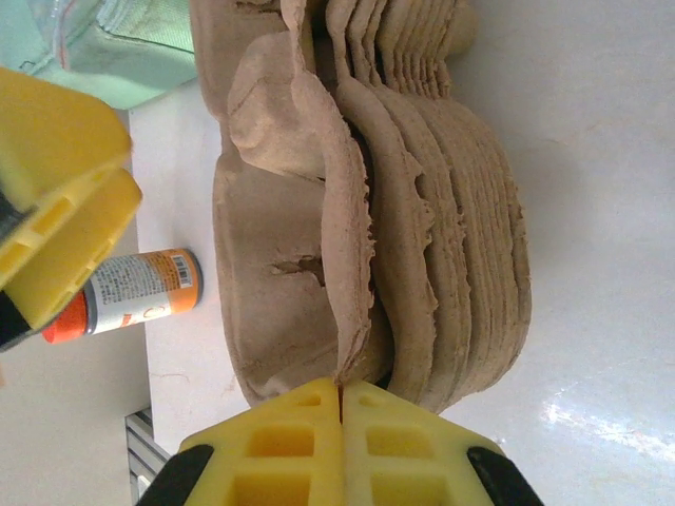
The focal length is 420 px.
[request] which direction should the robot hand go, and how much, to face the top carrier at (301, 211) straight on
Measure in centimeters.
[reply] 1.5 to the left, 1.6 up
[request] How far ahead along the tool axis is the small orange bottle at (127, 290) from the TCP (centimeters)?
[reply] 18.2
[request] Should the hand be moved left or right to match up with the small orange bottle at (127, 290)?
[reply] left
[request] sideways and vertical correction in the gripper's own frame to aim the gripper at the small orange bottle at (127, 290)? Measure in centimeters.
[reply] 15.3 to the left, 8.5 down
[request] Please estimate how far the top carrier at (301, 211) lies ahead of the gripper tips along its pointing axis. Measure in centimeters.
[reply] 7.7
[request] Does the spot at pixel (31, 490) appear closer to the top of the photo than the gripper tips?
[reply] no
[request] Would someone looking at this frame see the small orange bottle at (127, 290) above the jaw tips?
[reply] yes
